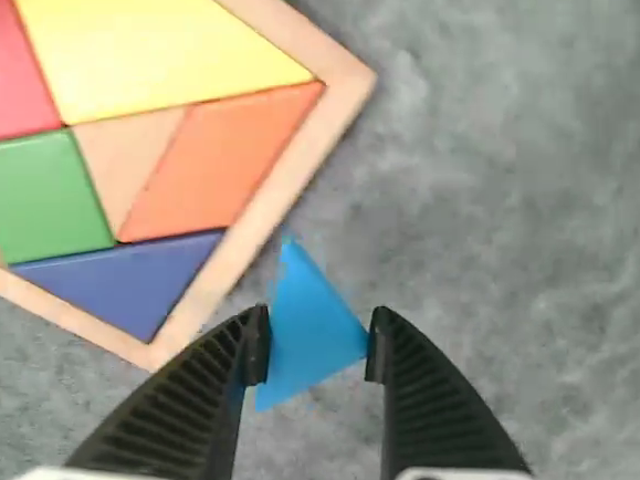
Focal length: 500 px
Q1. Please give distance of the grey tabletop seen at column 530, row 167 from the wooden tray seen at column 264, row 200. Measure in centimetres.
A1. 8.0 cm.

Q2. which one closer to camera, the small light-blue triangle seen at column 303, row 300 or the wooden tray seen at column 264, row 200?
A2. The small light-blue triangle.

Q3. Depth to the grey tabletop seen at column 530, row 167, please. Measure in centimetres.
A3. 15.4 cm.

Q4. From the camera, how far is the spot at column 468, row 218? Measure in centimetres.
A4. 16.0 cm.

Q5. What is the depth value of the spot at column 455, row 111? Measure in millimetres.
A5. 146 mm.

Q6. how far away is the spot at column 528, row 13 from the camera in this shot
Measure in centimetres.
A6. 13.6 cm.

